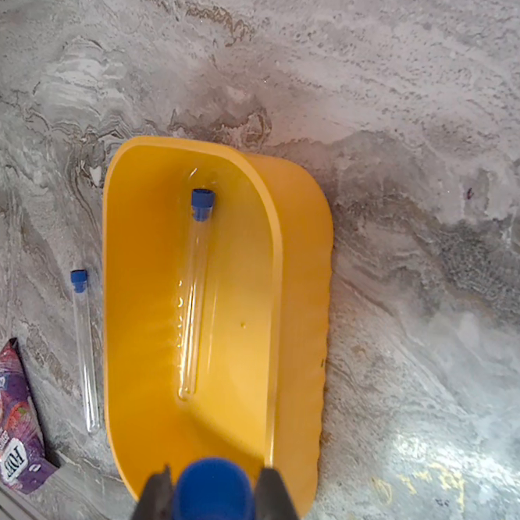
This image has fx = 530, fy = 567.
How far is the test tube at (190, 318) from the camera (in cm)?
40.5
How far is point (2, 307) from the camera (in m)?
0.718
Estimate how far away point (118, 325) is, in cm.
38.7
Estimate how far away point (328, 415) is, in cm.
32.5
